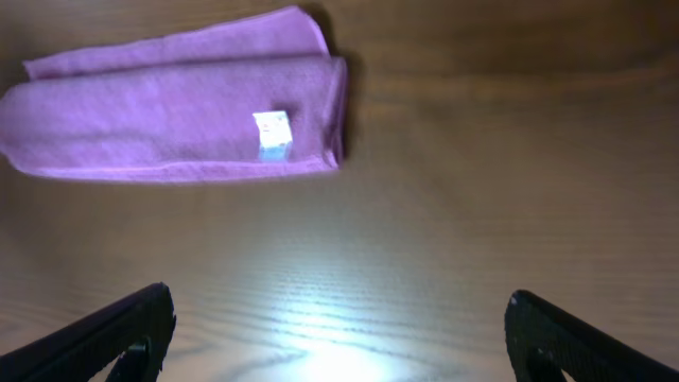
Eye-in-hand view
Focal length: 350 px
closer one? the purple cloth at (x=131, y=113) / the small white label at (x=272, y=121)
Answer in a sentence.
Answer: Looking at the purple cloth at (x=131, y=113) and the small white label at (x=272, y=121), the camera sits closer to the small white label.
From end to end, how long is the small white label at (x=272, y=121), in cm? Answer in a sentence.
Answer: In real life, the small white label at (x=272, y=121) is about 3.2 cm long.
